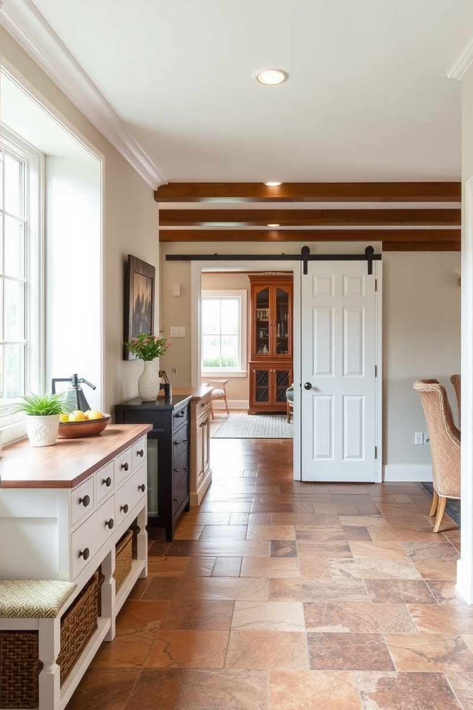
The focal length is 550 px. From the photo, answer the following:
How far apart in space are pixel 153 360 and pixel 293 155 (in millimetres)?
1816

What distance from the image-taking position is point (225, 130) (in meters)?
3.39

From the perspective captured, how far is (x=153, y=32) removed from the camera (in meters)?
2.37

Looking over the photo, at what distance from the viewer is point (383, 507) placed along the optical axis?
4.54m

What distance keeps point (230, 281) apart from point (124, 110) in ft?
25.7

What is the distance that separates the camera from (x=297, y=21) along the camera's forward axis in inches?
88.7

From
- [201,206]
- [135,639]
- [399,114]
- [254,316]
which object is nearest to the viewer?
[135,639]

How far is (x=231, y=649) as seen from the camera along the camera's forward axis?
2.31 m

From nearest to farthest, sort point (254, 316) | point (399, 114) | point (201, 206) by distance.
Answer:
point (399, 114)
point (201, 206)
point (254, 316)

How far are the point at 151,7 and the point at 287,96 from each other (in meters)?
0.92

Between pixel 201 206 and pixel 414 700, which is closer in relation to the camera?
pixel 414 700

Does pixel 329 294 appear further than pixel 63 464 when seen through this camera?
Yes

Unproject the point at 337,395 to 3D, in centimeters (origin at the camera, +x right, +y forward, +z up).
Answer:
(101, 546, -41)

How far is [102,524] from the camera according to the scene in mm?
2259

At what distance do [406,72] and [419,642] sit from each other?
8.47 feet

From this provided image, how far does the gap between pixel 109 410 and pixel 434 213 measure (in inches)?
133

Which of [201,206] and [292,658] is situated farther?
[201,206]

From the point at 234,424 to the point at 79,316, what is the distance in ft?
20.3

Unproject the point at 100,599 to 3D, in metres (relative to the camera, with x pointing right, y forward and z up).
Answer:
(-0.59, 2.38, -1.06)

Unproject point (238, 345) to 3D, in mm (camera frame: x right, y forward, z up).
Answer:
(41, 11048, 193)

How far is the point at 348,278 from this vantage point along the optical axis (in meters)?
5.43

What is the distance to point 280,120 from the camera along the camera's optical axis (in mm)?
3227

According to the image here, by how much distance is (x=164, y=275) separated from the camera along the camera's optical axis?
20.8ft
